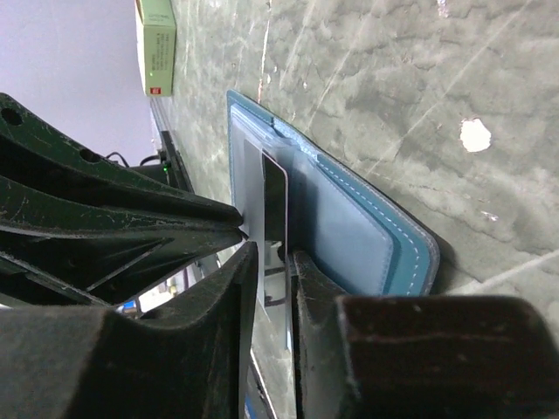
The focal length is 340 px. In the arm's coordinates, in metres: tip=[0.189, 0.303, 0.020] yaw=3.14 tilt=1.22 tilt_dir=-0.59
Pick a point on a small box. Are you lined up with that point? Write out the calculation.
Small box: at (155, 26)
Spot straight below the gripper: (279, 245)
Error right in the image ≈ -0.277 m
Error up in the image ≈ 0.125 m
Image right, in the arm's axes = (cos(yaw), sin(yaw)) = (cos(3.14), sin(3.14)) = (-1.000, 0.002)
Image up, in the arm's axes = (-sin(yaw), cos(yaw)) = (-0.002, -1.000)
Move = error right × image right + error up × image up = -0.277 × (-1.000, 0.002) + 0.125 × (-0.002, -1.000) = (0.277, -0.126) m
Target = tip + move = (0.189, 0.303) + (0.277, -0.126) = (0.466, 0.177) m
Distance to move = √(0.277² + (-0.126)²) = 0.304 m
Lined up (within 0.02 m)? 0.304 ≥ 0.02, so no
